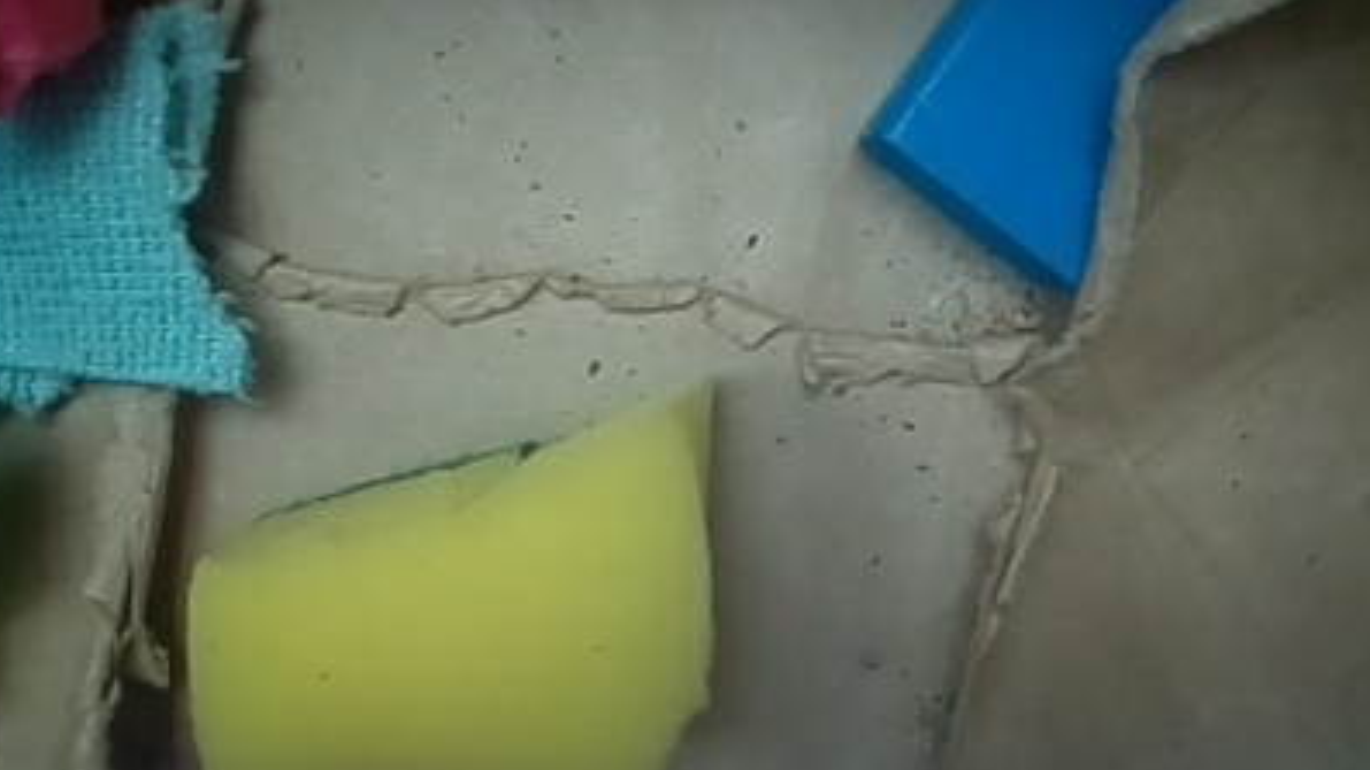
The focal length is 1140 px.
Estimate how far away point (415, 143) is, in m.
0.138
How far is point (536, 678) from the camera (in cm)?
11.9
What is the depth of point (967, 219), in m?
0.128
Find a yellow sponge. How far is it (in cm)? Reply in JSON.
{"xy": [488, 626], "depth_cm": 11.8}
